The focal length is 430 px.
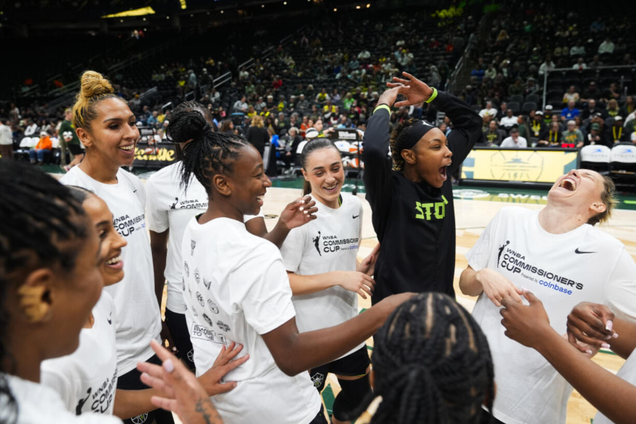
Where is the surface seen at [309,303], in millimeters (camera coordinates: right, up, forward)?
(-41, -466, 2166)

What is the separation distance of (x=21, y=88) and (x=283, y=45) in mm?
16905

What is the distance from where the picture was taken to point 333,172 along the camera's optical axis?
90.0 inches

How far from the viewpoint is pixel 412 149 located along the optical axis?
2.07 meters

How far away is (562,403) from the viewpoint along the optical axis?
65.7 inches

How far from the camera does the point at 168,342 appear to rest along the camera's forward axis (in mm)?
2430

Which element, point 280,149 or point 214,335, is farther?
point 280,149

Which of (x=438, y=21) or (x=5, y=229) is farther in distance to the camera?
(x=438, y=21)

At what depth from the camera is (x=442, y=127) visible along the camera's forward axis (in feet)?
32.9

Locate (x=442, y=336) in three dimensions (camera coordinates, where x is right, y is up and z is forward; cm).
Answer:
(24, -24, 81)

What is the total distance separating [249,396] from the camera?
137 centimetres

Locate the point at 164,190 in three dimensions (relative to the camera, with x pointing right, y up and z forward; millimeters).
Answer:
(-831, 115, 2307)

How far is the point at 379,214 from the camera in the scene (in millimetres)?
2039

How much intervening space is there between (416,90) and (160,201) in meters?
1.50

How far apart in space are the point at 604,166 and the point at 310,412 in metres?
9.52

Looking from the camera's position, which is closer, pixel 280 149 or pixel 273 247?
pixel 273 247

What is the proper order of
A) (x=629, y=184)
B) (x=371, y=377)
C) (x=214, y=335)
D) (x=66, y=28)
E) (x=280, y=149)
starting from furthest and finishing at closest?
(x=66, y=28) → (x=280, y=149) → (x=629, y=184) → (x=214, y=335) → (x=371, y=377)

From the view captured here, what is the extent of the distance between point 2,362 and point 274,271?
0.68 meters

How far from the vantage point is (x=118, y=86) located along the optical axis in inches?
984

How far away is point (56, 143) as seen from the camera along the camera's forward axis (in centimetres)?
1527

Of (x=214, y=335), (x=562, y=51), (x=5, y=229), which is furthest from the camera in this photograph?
(x=562, y=51)

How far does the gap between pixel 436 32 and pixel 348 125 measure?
10095 mm

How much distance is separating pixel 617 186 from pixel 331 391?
27.0ft
